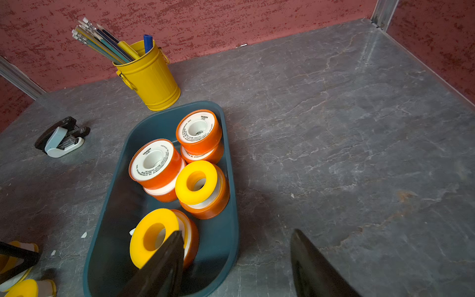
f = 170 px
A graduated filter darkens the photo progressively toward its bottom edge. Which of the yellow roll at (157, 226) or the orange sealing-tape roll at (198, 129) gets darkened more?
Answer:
the yellow roll
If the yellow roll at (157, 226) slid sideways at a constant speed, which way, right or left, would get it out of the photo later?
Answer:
right
